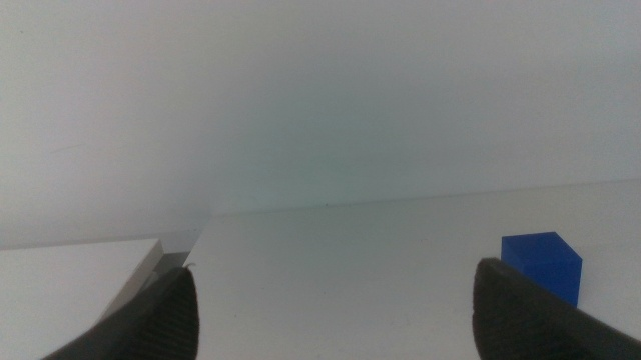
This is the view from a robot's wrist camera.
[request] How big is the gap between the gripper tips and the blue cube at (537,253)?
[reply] Around 32.8 cm to the blue cube at (537,253).
